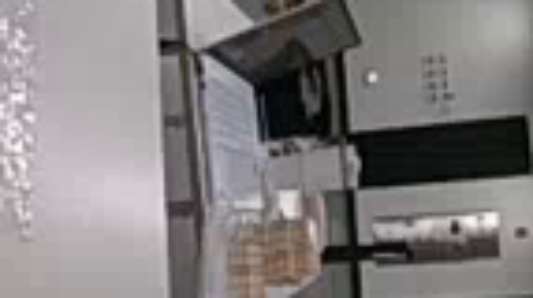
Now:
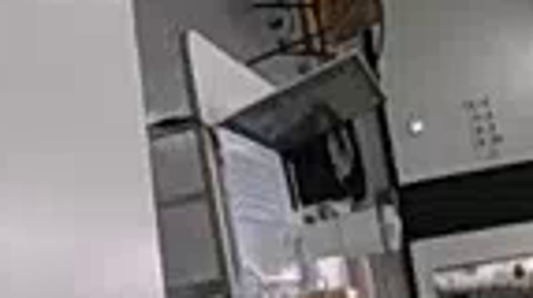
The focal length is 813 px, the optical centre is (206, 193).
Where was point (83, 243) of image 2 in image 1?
[105, 142]
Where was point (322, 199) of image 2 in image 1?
[288, 134]
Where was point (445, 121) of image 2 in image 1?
[401, 74]
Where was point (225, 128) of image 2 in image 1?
[209, 55]
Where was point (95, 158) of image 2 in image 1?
[116, 65]
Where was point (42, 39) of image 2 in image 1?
out of view
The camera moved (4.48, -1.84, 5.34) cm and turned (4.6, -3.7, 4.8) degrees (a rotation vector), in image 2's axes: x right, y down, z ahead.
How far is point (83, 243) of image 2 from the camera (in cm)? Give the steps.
In image 1: (105, 142)
Lens distortion: small
Without the rotation = (105, 142) rotated by (-4.6, 3.7, -4.8) degrees = (157, 214)
Parallax in x = 157 - 83 = 74 px
Pixels from centre = 157 - 206 = -49 px
Depth = (focal length * move right - pixels from centre * move ahead) / parallax = (813 * 4.48 - (-49) * 5.34) / 74 = (3642.24 - (-261.66)) / 74 = 3903.9 / 74 = 52.8 cm
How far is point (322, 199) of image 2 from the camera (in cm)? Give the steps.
In image 1: (288, 134)
Lens distortion: small
Without the rotation = (288, 134) rotated by (-4.6, 3.7, -4.8) degrees = (339, 190)
Parallax in x = 339 - 322 = 17 px
Pixels from centre = 339 - 206 = 133 px
Depth = (focal length * move right - pixels from centre * move ahead) / parallax = (813 * 4.48 - 133 * 5.34) / 17 = (3642.24 - 710.22) / 17 = 2932.02 / 17 = 172.5 cm
